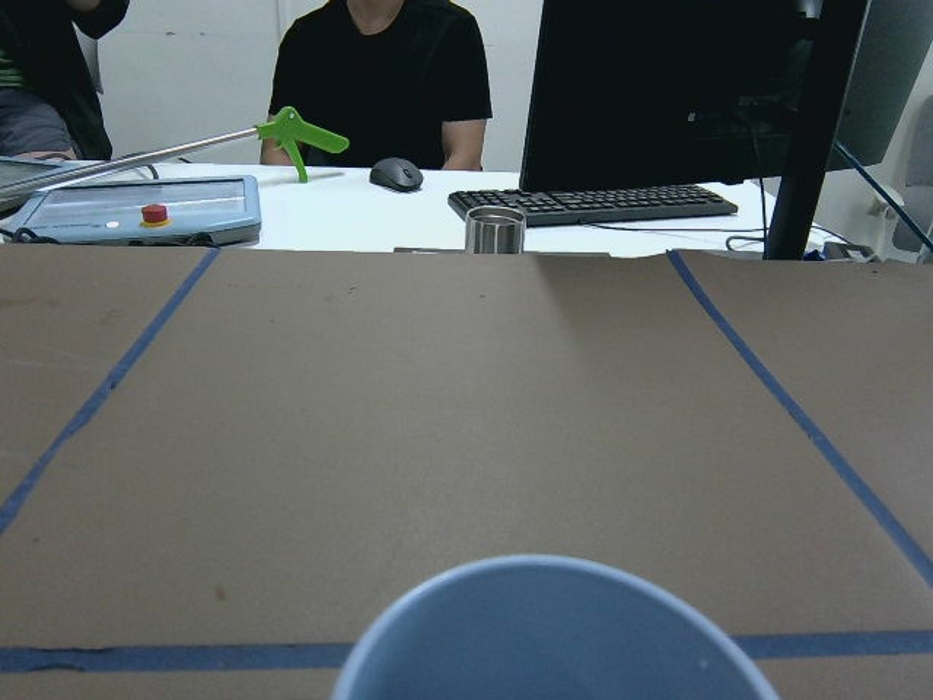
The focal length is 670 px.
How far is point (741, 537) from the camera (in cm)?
30.2
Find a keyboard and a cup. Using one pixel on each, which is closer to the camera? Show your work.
Keyboard: at (672, 200), depth ~ 106.7 cm
Cup: at (493, 226), depth ~ 62.2 cm
Depths: 62.2 < 106.7
Answer: cup
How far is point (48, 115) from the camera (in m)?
1.380
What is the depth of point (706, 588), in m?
0.276
